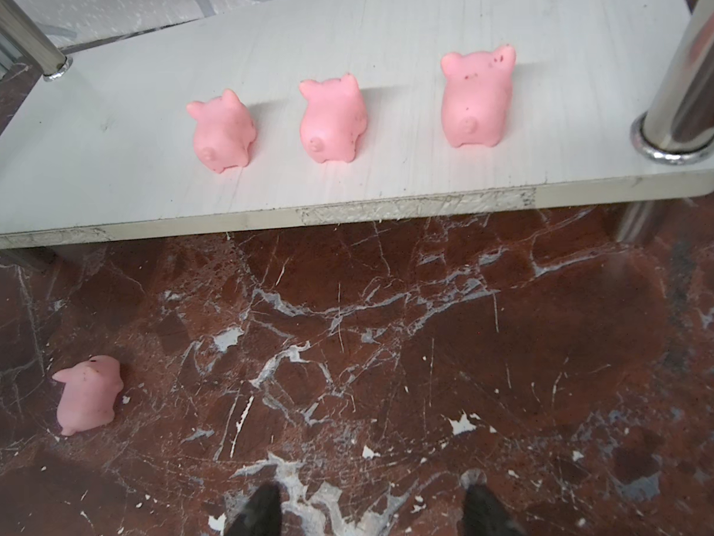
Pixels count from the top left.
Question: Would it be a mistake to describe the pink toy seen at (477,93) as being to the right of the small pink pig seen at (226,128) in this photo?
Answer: No

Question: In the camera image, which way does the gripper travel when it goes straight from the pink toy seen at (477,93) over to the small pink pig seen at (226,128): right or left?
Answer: Left

